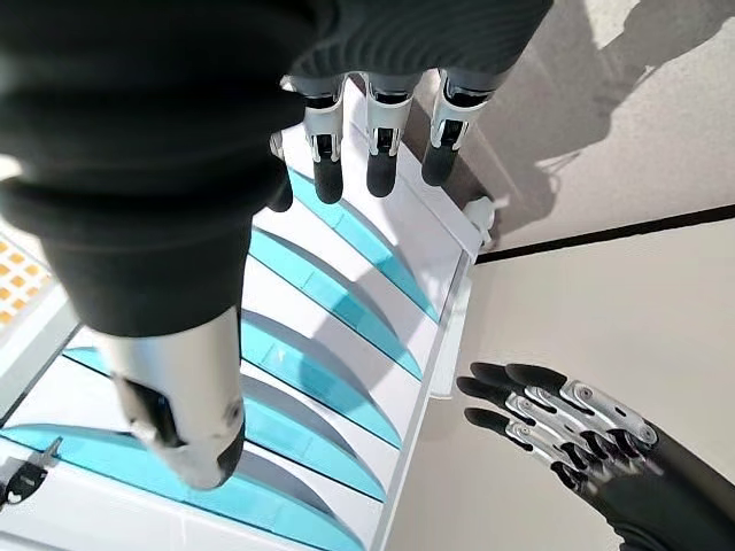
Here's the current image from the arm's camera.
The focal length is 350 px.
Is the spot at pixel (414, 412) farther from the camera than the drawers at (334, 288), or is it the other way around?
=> the spot at pixel (414, 412)
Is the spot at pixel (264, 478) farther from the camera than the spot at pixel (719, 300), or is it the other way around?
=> the spot at pixel (719, 300)
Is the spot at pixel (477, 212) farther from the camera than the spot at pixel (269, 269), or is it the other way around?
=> the spot at pixel (477, 212)
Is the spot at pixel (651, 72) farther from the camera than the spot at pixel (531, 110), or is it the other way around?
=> the spot at pixel (531, 110)
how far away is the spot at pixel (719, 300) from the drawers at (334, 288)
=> ~68.9 centimeters
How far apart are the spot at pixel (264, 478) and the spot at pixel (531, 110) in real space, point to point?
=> ~78.7 centimeters
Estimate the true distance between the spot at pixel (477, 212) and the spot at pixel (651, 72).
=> ~37.4 centimeters
